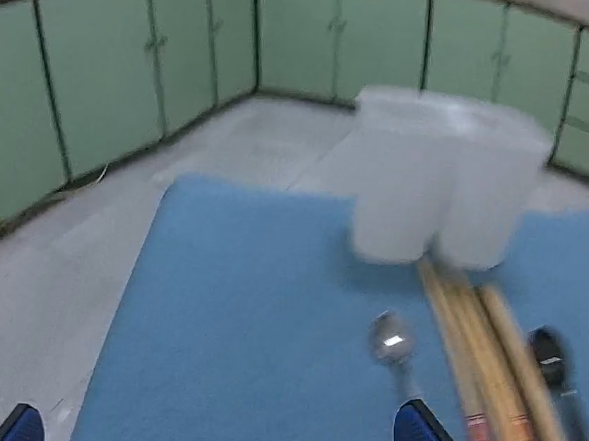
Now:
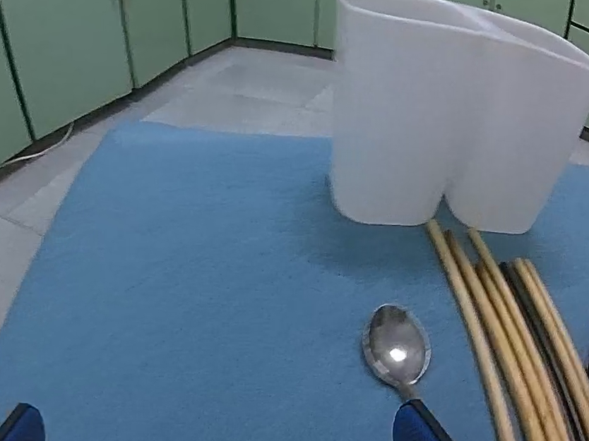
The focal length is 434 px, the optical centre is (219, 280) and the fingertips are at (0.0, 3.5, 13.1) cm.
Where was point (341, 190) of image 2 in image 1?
[360, 230]
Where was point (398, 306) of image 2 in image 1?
[397, 324]
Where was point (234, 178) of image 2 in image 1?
[279, 228]
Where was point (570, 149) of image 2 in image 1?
[528, 202]
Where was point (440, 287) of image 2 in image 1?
[430, 312]
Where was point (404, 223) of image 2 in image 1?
[406, 258]
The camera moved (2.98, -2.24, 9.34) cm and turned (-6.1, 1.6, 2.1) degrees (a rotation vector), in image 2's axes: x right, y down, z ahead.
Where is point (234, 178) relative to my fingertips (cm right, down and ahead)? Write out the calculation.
In image 1: (279, 228)
Lens distortion: small
With the camera's turn undone = (279, 228) rotated by (6.1, -1.6, -2.1) degrees = (265, 179)
Disparity in x = 265 - 234 = 31 px
Pixels from centre = 265 - 219 = 46 px
Depth = (focal length × move right - pixels from centre × move ahead) / disparity = (434 × 2.98 - 46 × 9.34) / 31 = (1293.32 - 429.64) / 31 = 863.68 / 31 = 27.9 cm
Right of the camera = (x - centre x) × depth / focal length = (234 - 219) × 27.9 / 434 = 1.0 cm
Down from the camera = (y - centre y) × depth / focal length = (178 - 280) × 27.9 / 434 = -6.6 cm
From the fingertips = (right, down, depth) - fingertips = (1.0, -6.6, 27.9) - (0.0, 3.5, 13.1) = (1.0, -10.1, 14.8) cm
Between the fingers? no
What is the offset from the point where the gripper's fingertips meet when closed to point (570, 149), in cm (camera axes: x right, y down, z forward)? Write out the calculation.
In image 1: (528, 202)
Lens distortion: too large to triangulate
Depth by eye ≈ 17.7 cm
Right of the camera ≈ 20.0 cm
Down from the camera ≈ -7.4 cm
From the fingertips = (right, down, depth) - fingertips = (20.0, -7.4, 17.7) - (0.0, 3.5, 13.1) = (20.0, -10.9, 4.6) cm
Between the fingers? no
